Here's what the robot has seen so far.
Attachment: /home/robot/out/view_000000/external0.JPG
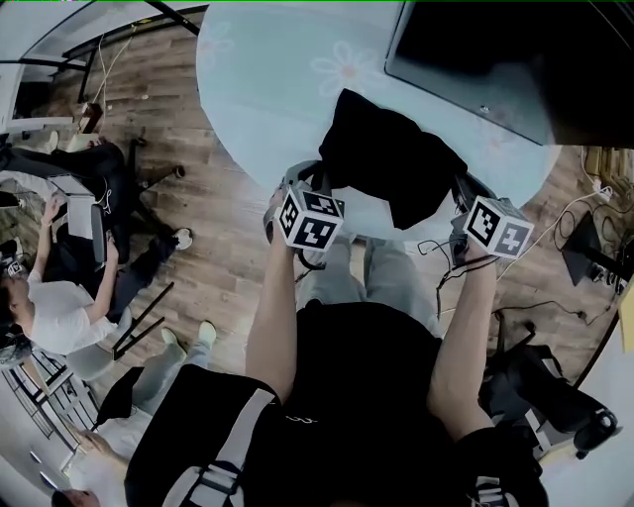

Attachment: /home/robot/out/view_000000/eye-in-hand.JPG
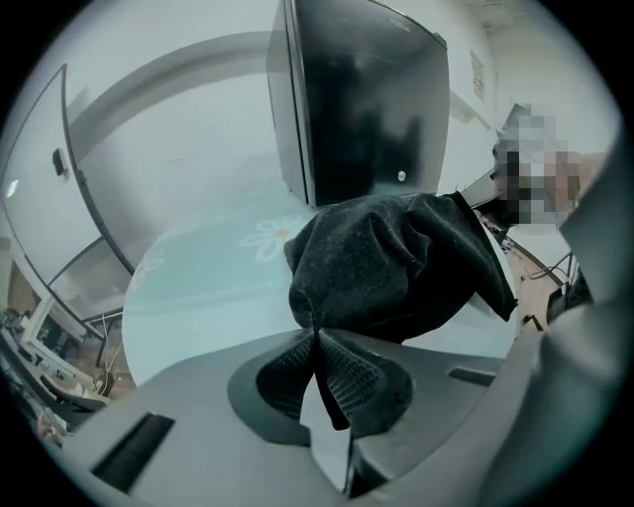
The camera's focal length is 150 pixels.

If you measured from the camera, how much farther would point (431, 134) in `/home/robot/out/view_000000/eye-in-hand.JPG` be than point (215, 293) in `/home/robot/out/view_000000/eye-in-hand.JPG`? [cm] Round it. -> 5 cm.
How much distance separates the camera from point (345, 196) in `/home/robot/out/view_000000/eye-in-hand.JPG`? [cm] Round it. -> 28 cm.
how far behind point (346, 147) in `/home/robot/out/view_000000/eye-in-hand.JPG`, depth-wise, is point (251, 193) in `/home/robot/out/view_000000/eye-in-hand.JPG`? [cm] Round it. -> 32 cm.
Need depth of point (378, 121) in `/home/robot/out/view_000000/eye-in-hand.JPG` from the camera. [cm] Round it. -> 21 cm.
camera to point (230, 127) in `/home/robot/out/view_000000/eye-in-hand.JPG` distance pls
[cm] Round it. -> 54 cm.
